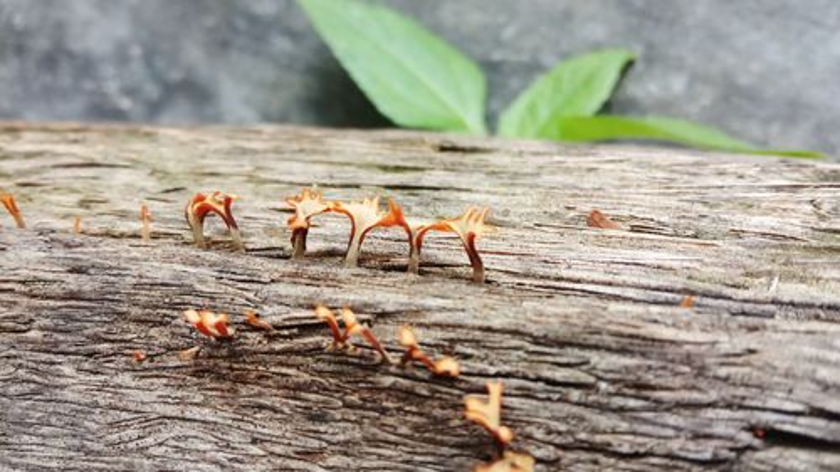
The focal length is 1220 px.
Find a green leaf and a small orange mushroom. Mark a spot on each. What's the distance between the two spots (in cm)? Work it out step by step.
Green leaf: at (657, 133), depth ≈ 25.0 cm
Small orange mushroom: at (350, 330), depth ≈ 16.0 cm
Gap across the image ≈ 6.7 cm
Depth gap = 25.0 - 16.0 = 9.0 cm
Straight-line distance = √(gap across the image² + depth gap²) = √(6.7² + 9.0²) = 11.2 cm
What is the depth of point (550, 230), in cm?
19.1
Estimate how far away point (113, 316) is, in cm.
18.1
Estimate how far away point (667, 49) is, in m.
0.293
